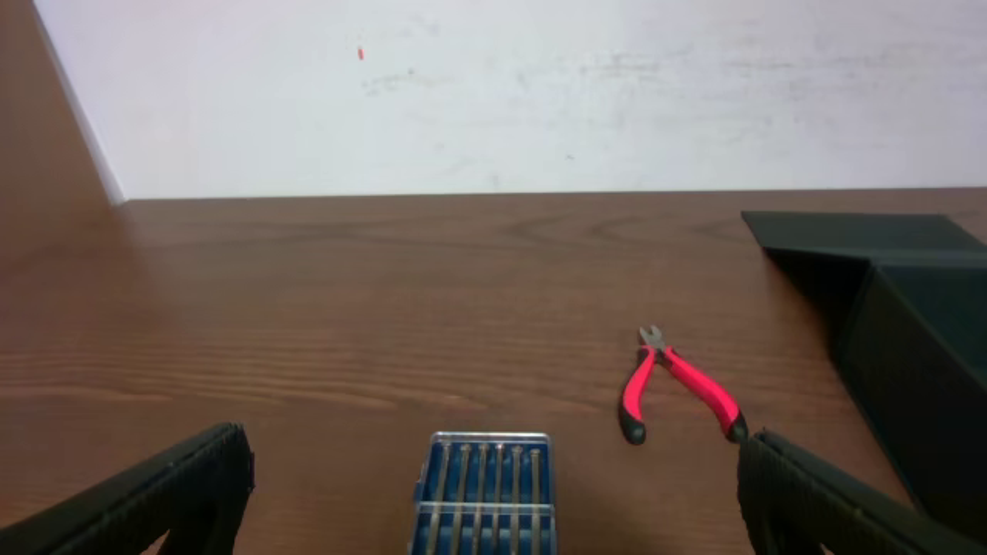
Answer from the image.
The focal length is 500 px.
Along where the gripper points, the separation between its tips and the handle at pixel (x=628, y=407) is 7 inches.
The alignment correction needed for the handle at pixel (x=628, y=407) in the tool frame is 3 inches right and 5 inches down.
